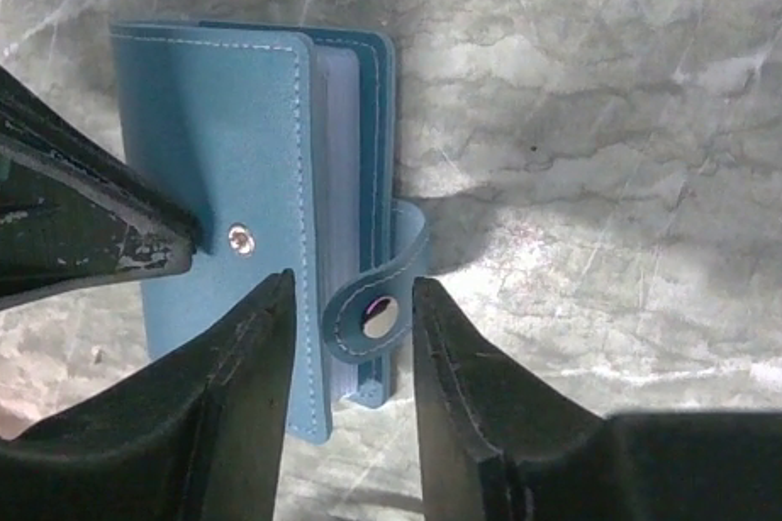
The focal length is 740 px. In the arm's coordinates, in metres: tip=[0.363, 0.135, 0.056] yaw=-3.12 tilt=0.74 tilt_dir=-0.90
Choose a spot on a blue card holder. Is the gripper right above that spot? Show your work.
Blue card holder: at (231, 95)
Going straight down, the gripper lands at: (440, 227)
Offset right in the picture ~ -0.042 m
Offset up in the picture ~ 0.034 m
Picture right, in the arm's axes = (cos(yaw), sin(yaw)) = (cos(-3.12), sin(-3.12)) = (-1.000, -0.022)
Picture up, in the arm's axes = (-sin(yaw), cos(yaw)) = (0.022, -1.000)
Move = offset right * picture right + offset up * picture up = -0.042 * (-1.000, -0.022) + 0.034 * (0.022, -1.000) = (0.043, -0.033) m
New position = tip + move = (0.363, 0.135) + (0.043, -0.033) = (0.406, 0.102) m
Length of the move = sqrt(0.043**2 + (-0.033)**2) = 0.054 m
Lined up (within 0.02 m)? 0.054 >= 0.02, so no
